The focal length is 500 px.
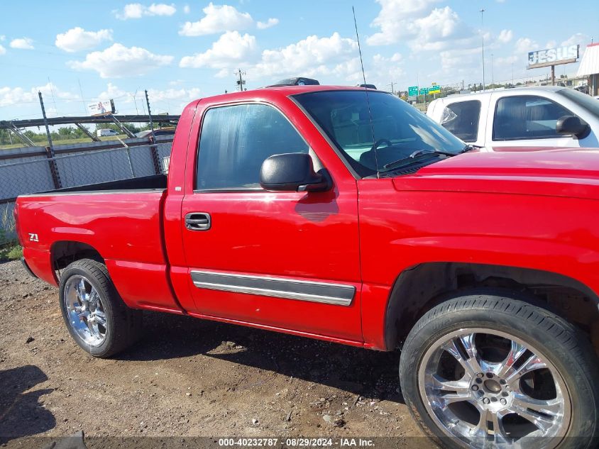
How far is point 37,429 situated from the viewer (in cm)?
327

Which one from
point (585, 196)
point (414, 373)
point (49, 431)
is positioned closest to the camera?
point (585, 196)

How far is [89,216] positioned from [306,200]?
197 centimetres

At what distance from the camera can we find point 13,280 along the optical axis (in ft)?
22.8

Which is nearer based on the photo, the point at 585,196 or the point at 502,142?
the point at 585,196

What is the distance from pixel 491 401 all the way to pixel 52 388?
3133 mm

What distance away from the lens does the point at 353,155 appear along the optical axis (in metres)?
2.91

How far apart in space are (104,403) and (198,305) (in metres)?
0.96

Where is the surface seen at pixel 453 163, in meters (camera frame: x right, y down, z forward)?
(0.87, -0.34, 2.83)

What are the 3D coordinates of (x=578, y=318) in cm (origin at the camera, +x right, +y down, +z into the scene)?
(142, 48, 256)

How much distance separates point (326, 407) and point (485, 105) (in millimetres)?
4616

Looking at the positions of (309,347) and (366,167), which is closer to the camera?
(366,167)

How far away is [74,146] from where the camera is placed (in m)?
15.3

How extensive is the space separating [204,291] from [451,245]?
1.73 m

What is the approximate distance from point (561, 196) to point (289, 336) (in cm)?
268

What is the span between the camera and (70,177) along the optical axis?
1359 cm

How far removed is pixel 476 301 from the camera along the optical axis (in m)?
2.39

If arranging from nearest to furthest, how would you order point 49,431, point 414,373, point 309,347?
point 414,373 → point 49,431 → point 309,347

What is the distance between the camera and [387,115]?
3.46 m

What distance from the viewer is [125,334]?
4134 mm

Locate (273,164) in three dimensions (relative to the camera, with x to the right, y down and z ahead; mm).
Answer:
(-137, -320, 2670)

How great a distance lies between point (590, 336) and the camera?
2.52 m

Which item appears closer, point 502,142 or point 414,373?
point 414,373
